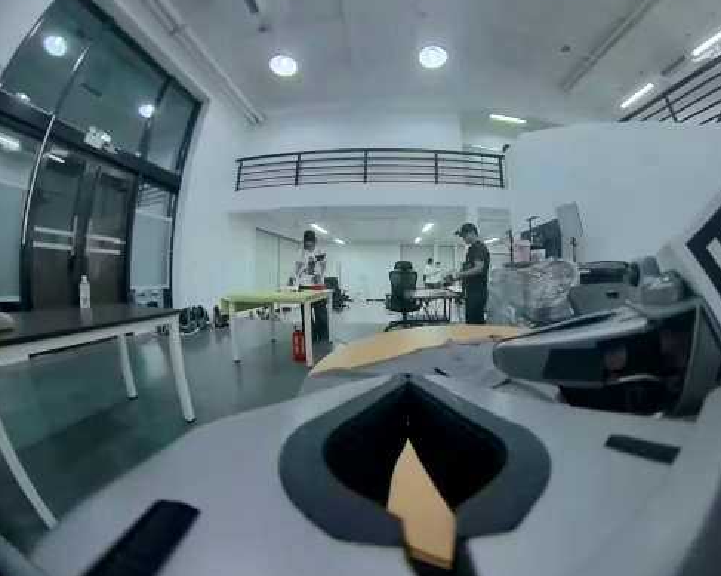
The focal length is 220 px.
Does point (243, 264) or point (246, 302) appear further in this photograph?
point (243, 264)

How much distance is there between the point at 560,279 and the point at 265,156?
18.887 ft

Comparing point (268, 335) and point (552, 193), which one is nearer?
point (552, 193)

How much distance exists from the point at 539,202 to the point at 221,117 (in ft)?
21.30

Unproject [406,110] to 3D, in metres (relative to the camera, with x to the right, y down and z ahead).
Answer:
(0.914, -4.100, 4.165)

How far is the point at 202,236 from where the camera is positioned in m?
4.11

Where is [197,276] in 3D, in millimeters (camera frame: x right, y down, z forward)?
(-3230, -169, 4100)

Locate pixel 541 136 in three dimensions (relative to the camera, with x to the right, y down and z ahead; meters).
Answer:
(2.836, -2.433, 2.385)

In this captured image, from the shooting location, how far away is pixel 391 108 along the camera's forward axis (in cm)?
420.4

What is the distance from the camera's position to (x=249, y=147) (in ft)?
15.52

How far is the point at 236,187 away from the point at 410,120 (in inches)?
170.85

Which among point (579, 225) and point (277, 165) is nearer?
point (579, 225)

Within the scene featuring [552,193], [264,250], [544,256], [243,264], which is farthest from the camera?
[264,250]

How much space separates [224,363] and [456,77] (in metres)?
6.99

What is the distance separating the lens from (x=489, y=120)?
174.52 inches

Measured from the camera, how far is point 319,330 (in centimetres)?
338.8

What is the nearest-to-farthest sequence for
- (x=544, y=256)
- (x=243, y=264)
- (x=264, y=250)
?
(x=544, y=256) → (x=243, y=264) → (x=264, y=250)

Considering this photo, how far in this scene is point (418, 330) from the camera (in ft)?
3.20

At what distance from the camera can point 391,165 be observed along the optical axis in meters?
4.25

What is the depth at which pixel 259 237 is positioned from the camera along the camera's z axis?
6243 millimetres

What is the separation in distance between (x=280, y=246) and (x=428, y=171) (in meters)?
5.36

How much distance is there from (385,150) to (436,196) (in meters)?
1.49

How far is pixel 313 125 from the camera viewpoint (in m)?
4.48
